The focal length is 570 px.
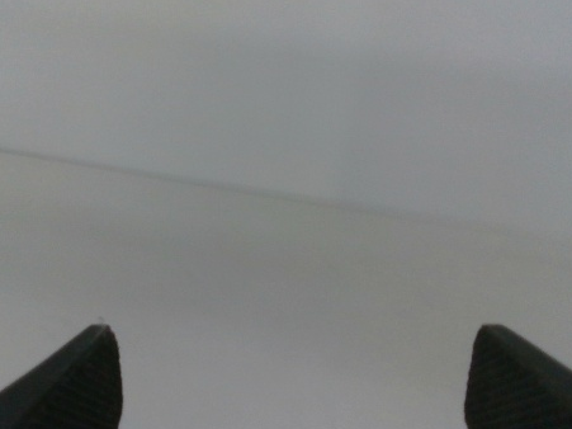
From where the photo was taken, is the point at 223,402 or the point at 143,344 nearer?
the point at 223,402

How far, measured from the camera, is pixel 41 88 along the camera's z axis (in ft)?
1.99

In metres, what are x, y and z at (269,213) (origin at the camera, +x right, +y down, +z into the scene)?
(-0.017, -0.001, 0.582)

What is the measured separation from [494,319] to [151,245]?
12.32 inches

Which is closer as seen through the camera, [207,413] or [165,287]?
[207,413]

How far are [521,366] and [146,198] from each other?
52.1 centimetres

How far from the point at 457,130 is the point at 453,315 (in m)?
0.17

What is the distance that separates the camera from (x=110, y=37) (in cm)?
54.8

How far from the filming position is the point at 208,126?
597 mm

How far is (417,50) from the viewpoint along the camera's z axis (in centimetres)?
50.0

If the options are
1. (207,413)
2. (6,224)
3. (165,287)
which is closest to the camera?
(207,413)

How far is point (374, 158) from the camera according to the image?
1.911 ft

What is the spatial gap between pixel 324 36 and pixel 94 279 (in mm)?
295

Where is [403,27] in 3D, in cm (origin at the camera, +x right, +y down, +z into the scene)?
(9.9, -15.8, 49.0)

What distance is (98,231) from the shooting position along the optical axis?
547 mm

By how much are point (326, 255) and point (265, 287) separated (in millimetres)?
71

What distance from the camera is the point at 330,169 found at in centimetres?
60.2

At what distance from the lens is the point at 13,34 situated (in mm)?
566

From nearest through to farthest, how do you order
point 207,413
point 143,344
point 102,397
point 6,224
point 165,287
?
point 102,397
point 207,413
point 143,344
point 165,287
point 6,224

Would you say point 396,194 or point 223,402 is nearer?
point 223,402

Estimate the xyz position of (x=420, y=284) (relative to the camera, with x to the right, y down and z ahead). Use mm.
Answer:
(121, 64, 525)

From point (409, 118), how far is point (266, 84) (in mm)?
138

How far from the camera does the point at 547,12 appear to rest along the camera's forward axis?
0.46 metres
